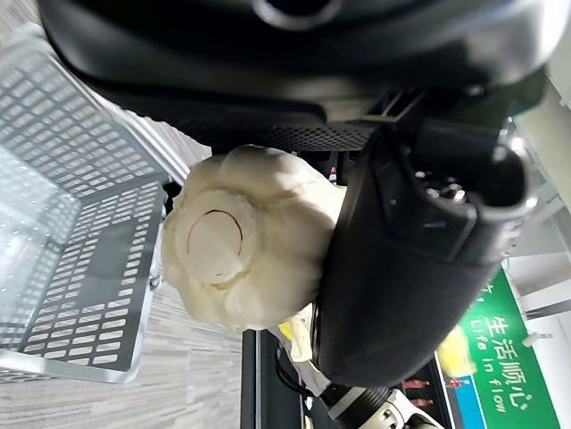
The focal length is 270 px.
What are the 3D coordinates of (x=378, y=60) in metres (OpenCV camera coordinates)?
(0.016, -0.033, 0.055)

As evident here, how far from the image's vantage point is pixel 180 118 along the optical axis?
0.073 metres

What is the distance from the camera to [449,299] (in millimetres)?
66

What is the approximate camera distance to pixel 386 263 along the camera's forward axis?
2.52 inches

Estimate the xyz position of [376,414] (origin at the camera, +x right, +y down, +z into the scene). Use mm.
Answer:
(66, 162, 233)

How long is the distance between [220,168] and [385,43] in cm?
6.0

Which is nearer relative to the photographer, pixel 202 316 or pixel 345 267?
pixel 345 267

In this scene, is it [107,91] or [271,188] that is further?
[271,188]

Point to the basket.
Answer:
[80,206]

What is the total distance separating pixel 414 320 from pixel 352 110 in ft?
0.187

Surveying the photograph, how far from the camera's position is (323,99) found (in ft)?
0.191

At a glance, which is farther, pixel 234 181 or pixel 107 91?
pixel 234 181

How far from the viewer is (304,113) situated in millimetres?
64

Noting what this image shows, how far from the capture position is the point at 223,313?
92mm

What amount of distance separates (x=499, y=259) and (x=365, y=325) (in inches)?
1.43

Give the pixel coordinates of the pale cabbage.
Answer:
(240, 250)

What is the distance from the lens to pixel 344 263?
7.1 centimetres

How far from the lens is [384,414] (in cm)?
23.4

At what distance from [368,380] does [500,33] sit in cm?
9.5
